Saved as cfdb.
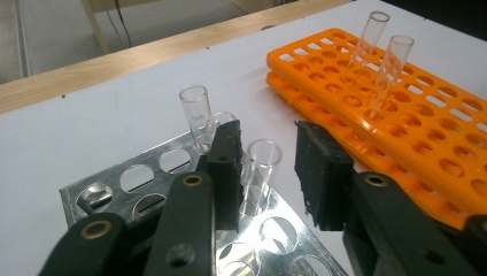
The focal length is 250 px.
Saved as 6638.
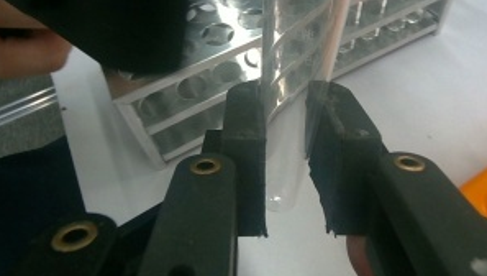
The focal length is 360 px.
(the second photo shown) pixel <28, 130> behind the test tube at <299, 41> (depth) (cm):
110.5
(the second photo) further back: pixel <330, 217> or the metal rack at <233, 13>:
metal rack at <233, 13>
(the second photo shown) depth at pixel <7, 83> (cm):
130.6
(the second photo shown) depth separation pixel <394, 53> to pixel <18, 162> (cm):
5.2
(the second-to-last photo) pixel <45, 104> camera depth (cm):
28.6
